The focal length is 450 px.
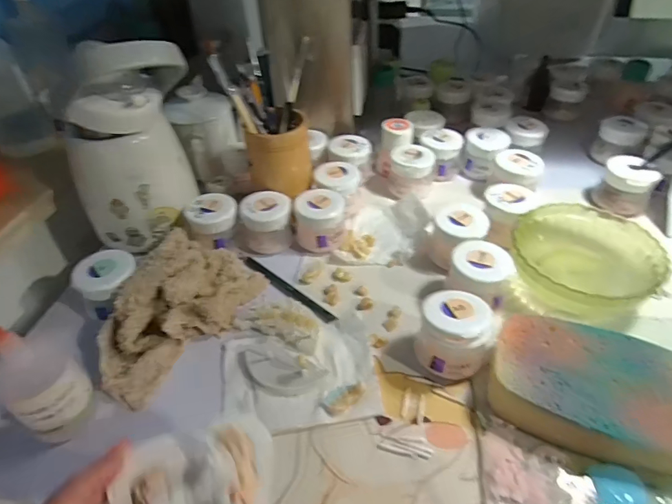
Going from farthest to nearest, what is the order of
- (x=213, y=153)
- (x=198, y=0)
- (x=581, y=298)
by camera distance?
(x=198, y=0), (x=213, y=153), (x=581, y=298)

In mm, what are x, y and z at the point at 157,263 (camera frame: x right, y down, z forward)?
(-157, 11, 392)

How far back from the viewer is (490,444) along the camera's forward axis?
12.17 inches

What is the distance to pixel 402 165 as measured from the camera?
0.504 m

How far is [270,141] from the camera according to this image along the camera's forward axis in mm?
452

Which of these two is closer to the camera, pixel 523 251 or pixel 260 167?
pixel 523 251

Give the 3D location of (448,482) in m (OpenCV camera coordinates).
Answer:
(0.074, 0.152, 0.294)

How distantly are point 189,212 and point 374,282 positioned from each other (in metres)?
0.200

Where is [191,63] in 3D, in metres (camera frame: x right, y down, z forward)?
(-0.267, -0.350, 0.824)

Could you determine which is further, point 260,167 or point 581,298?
point 260,167

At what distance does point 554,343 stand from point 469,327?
0.070m

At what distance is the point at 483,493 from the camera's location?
0.939ft

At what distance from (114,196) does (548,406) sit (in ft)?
1.357

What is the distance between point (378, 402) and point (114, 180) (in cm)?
31.9

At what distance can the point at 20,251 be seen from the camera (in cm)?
51.3

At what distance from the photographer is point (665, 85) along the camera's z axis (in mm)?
645

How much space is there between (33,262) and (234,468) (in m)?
0.448

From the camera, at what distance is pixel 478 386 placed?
34.0 centimetres

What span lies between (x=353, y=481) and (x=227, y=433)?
10.6cm

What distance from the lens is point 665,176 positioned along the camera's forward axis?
0.480 m

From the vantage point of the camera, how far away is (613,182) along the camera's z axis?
0.486m

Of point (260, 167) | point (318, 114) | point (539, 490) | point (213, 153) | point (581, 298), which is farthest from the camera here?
point (318, 114)

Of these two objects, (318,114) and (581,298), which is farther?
(318,114)
